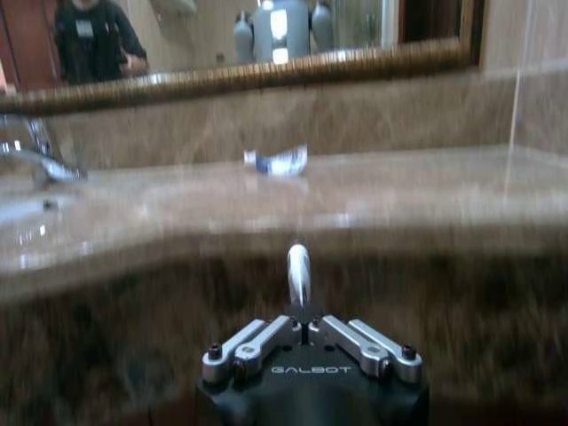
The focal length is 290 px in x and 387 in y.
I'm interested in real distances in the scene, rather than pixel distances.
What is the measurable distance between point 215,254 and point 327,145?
1.207 feet

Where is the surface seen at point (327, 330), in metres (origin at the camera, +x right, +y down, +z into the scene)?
(0.022, 0.045, 0.156)

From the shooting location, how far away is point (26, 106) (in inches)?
28.86

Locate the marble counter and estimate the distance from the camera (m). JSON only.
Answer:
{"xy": [400, 201], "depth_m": 0.341}

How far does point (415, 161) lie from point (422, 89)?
0.139 m

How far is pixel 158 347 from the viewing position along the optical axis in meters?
0.371

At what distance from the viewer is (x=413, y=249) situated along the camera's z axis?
305 millimetres

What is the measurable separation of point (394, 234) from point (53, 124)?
33.58 inches

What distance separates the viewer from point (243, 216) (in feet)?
1.135

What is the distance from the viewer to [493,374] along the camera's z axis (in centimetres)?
32.6

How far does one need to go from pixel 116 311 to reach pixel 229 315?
131 mm

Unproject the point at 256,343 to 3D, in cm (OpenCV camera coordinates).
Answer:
(-1.4, 4.3, 13.4)

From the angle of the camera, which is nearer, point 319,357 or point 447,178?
point 319,357

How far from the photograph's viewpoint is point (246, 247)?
337mm

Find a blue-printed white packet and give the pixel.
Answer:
(277,160)

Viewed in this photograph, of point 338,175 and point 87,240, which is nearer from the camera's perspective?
point 87,240

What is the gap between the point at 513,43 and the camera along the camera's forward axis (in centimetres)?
56.1

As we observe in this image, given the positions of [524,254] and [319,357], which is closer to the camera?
[319,357]

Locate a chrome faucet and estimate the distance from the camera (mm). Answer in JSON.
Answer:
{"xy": [31, 158], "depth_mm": 661}

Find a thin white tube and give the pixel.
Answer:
[299,271]

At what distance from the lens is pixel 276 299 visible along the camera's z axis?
0.346 metres
